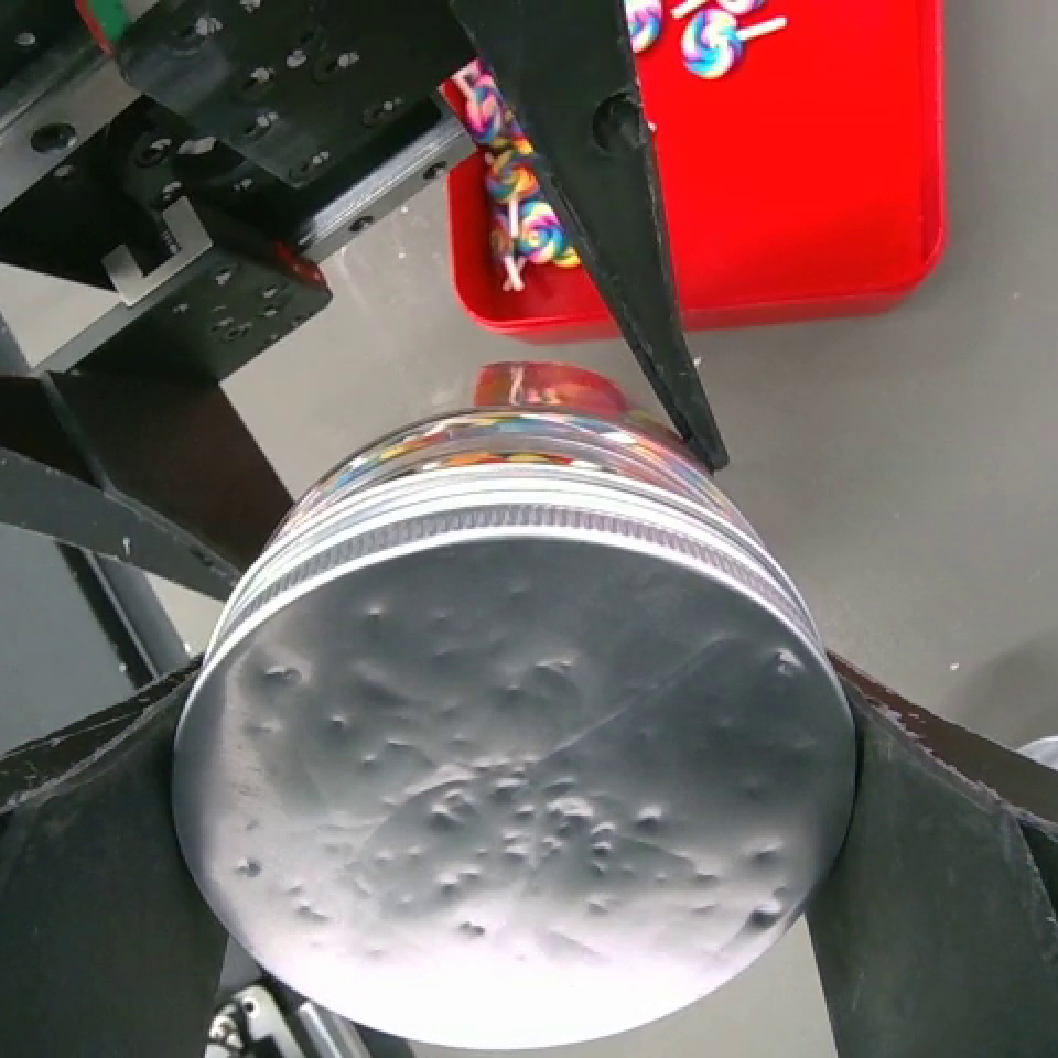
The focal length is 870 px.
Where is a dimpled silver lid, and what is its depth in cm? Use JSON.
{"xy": [514, 750], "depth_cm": 10.0}
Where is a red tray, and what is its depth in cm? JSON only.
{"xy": [803, 159], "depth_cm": 35.5}
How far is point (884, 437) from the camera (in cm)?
36.0
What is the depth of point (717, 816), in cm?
10.5
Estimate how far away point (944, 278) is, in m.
0.349
